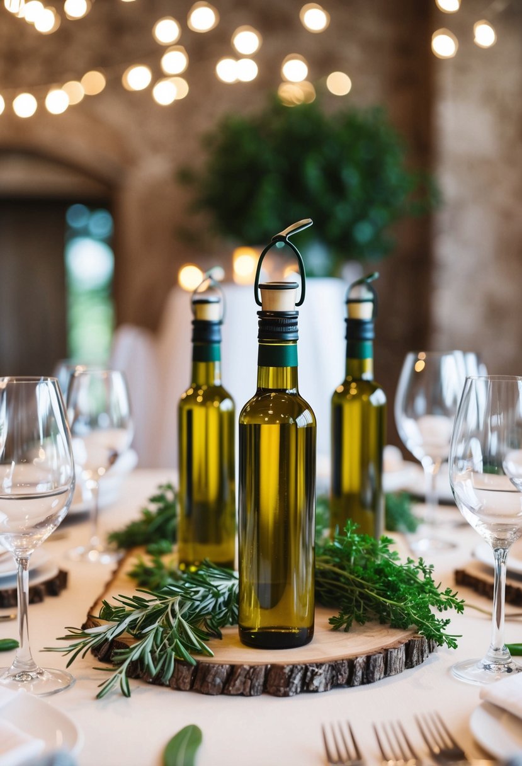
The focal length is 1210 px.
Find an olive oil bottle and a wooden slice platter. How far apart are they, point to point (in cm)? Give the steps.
Olive oil bottle: pixel (276, 479), depth ≈ 86.4 cm
Wooden slice platter: pixel (283, 665), depth ≈ 81.3 cm
Gap in the image plane ≈ 12.0 cm
Depth gap = 86.4 - 81.3 = 5.1 cm
Total distance = sqrt(gap in the image plane^2 + depth gap^2) = sqrt(12.0^2 + 5.1^2) = 13.0 cm
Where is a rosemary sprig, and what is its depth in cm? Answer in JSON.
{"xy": [160, 626], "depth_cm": 83.7}
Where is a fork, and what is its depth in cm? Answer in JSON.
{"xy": [440, 740], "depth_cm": 75.0}
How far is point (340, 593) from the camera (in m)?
0.93
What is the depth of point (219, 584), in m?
0.91
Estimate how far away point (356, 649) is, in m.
0.85
